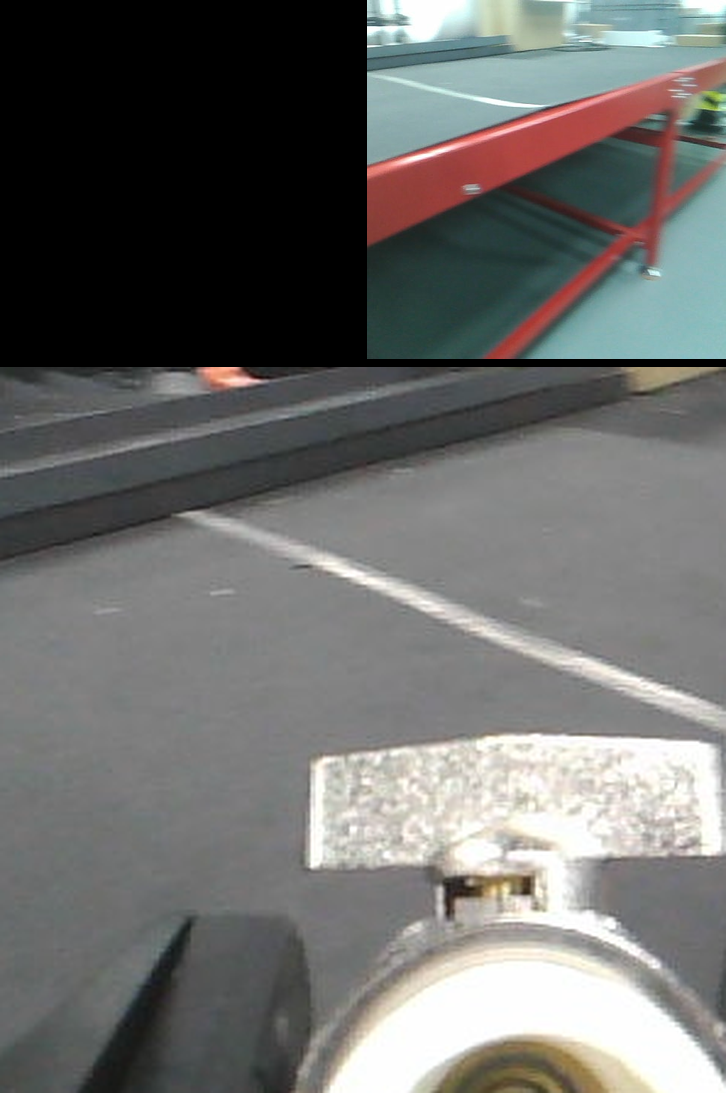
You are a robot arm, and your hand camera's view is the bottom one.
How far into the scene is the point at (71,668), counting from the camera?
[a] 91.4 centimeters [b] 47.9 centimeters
a
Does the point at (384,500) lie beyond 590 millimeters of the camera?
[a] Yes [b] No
a
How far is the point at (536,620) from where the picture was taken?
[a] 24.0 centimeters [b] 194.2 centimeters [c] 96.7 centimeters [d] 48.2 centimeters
c
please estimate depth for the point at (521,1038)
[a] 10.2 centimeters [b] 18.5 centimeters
a
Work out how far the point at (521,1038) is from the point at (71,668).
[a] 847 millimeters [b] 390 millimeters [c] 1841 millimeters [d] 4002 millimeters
a
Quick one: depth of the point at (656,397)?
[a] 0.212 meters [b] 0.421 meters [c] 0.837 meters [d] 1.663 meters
d
